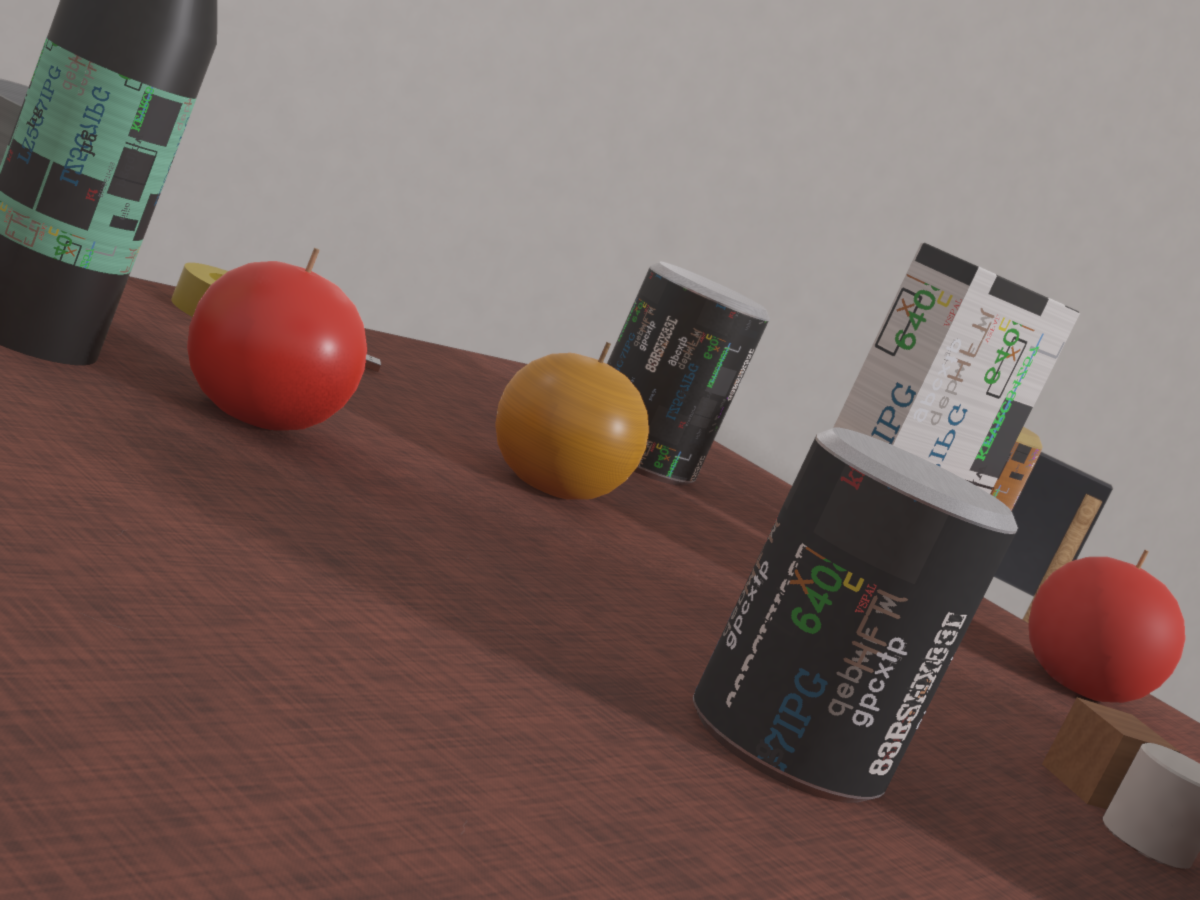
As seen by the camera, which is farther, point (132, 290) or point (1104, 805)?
point (132, 290)

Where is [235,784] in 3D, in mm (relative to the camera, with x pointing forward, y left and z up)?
(392, 86, -79)

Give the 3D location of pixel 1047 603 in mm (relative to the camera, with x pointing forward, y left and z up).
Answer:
(859, -231, -79)

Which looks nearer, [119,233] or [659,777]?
[659,777]

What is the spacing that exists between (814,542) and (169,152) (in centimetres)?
30.3

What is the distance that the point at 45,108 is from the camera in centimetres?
63.1

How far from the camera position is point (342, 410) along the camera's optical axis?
780mm

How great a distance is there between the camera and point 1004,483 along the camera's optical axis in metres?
0.884

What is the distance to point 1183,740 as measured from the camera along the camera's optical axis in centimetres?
87.3

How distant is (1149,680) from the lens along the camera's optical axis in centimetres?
84.3

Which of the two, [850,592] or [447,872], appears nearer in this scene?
[447,872]

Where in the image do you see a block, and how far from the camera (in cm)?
(1097,750), 68.6 cm

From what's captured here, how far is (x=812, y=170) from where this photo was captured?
3705 millimetres

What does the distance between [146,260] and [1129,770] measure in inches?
111.47

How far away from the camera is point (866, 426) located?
78.8 centimetres

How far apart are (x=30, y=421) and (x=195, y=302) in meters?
0.261

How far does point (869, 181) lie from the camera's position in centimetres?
376.9

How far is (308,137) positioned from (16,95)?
2.576 metres
